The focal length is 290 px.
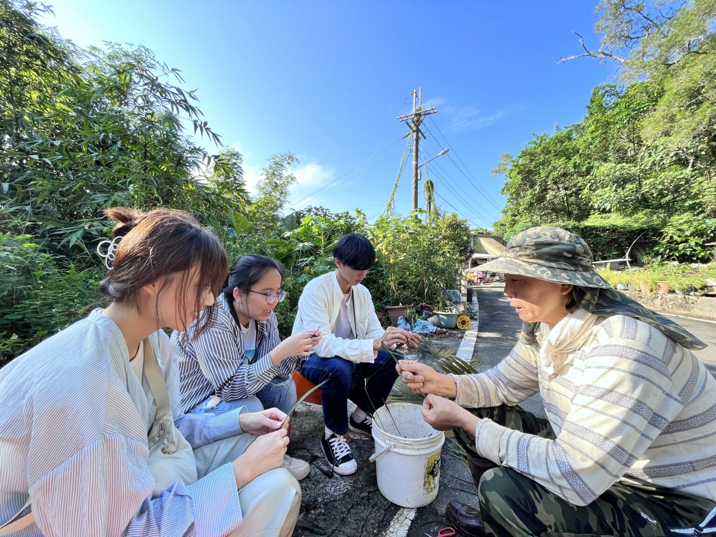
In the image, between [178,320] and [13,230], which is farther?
[13,230]

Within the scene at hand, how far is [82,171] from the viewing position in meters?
3.28

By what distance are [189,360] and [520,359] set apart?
201 centimetres

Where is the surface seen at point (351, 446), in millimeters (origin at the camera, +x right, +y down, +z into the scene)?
(-51, 1430, 2352)

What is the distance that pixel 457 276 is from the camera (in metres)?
8.70

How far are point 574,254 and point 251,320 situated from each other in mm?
1958

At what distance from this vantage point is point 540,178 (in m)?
19.7

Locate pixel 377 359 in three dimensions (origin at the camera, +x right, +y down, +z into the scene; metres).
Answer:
(0.16, 0.76, 2.45)

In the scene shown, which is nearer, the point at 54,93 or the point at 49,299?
the point at 49,299

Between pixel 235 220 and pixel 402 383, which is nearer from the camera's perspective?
pixel 402 383

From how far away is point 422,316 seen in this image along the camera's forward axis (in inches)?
253

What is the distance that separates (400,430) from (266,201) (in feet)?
35.1

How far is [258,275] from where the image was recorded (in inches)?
74.5

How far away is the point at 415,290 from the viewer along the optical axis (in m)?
6.92

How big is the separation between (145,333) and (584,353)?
175 cm

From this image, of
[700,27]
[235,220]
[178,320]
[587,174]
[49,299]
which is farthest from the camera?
[587,174]

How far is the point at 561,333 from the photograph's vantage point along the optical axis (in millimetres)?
1310

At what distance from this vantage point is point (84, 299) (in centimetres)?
238

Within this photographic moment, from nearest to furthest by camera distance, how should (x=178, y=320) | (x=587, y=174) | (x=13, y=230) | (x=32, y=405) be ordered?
(x=32, y=405)
(x=178, y=320)
(x=13, y=230)
(x=587, y=174)

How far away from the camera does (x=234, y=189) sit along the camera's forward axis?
4551mm

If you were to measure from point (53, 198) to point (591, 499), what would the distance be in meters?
5.10

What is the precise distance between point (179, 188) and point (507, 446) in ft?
14.1

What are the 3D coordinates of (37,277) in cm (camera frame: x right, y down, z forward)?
(-254, 7, 232)
